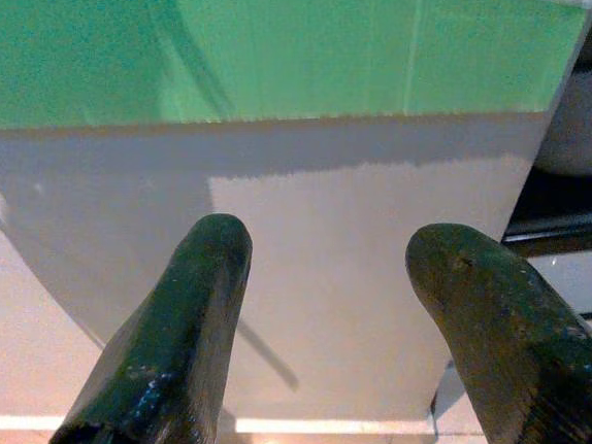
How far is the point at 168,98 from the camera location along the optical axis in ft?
0.750

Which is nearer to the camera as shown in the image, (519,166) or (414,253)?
(414,253)

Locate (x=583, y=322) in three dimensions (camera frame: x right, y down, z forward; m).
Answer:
(0.044, 0.015, 0.061)

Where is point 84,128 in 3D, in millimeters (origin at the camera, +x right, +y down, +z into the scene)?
(-131, -58, 253)

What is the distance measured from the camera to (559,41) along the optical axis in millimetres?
196

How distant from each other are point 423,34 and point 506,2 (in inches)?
1.51

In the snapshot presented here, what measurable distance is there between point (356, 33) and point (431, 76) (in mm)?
46

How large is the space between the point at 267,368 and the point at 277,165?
303mm

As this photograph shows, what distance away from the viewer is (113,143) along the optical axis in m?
0.260

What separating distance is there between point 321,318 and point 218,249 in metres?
0.329

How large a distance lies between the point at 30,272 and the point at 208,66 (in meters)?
0.277

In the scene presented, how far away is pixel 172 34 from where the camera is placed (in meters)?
0.203

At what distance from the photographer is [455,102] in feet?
0.726

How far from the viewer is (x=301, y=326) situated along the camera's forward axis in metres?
0.409

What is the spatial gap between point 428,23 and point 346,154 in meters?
0.088

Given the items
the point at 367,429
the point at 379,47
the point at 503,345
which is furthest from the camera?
the point at 367,429

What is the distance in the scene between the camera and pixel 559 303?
0.064 meters

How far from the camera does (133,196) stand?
0.958 feet

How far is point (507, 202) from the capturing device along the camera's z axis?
0.278 metres

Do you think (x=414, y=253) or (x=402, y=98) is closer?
(x=414, y=253)

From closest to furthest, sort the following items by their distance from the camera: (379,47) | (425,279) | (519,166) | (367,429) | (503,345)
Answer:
(503,345)
(425,279)
(379,47)
(519,166)
(367,429)

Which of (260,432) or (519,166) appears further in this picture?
(260,432)

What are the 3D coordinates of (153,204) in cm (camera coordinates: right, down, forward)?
(-10.3, -1.3, 29.6)
